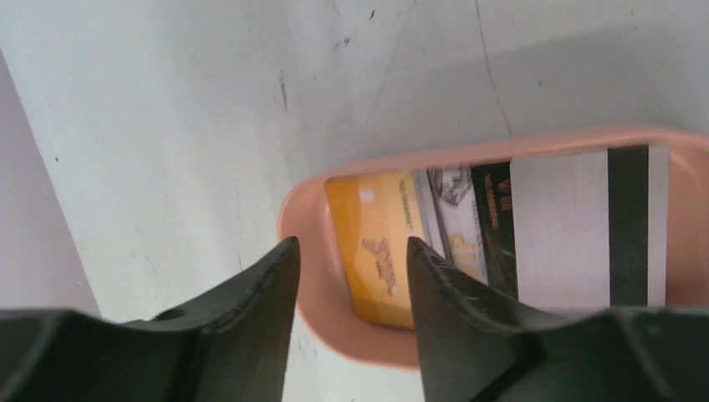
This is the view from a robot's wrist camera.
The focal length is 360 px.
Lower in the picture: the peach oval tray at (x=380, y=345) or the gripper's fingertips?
the peach oval tray at (x=380, y=345)
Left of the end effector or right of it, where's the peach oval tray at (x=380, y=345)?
right
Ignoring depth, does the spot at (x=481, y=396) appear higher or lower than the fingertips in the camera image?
lower
